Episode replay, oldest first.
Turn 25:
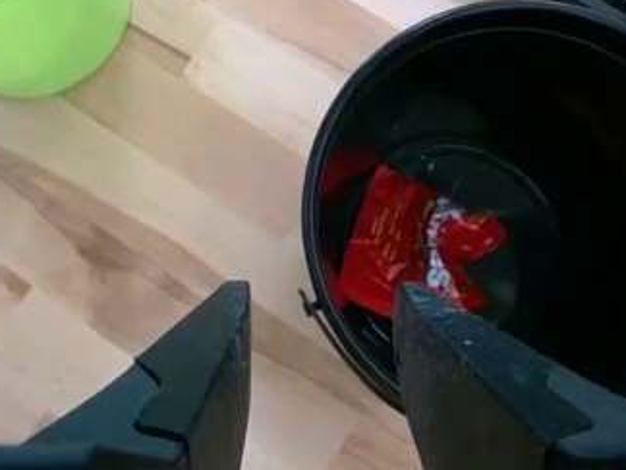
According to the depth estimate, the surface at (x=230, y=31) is 33.5 cm from the camera.
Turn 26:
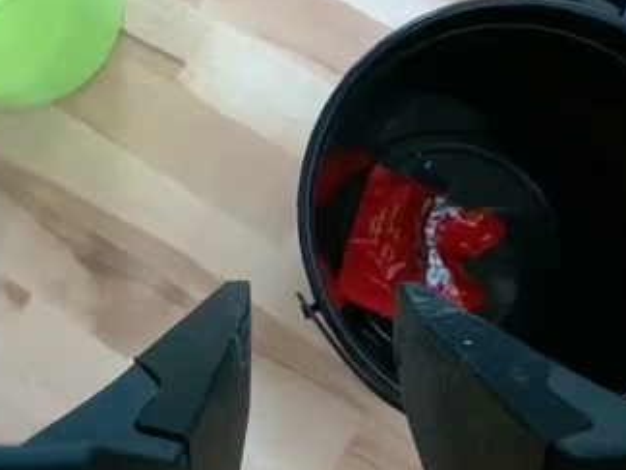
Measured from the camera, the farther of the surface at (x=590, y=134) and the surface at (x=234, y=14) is the surface at (x=234, y=14).
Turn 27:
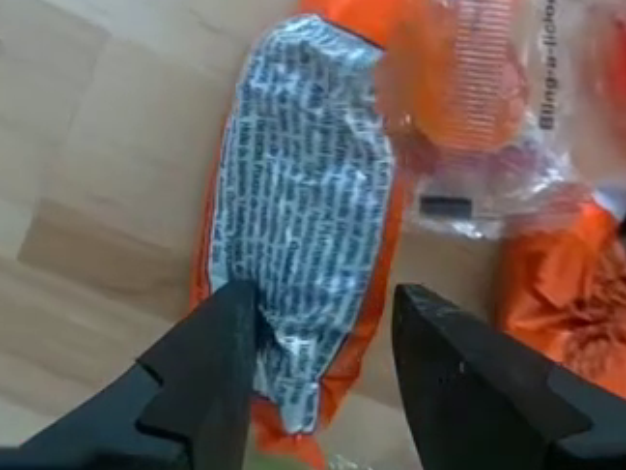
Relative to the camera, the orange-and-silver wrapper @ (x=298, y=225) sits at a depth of 9.4 cm.
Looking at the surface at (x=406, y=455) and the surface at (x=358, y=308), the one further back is the surface at (x=406, y=455).
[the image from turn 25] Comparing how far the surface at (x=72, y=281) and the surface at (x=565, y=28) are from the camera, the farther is the surface at (x=72, y=281).
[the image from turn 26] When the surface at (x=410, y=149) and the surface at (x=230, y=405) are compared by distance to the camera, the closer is the surface at (x=230, y=405).
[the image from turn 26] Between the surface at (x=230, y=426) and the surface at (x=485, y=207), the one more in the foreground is the surface at (x=230, y=426).
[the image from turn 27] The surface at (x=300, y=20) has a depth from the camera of 9.1 cm.
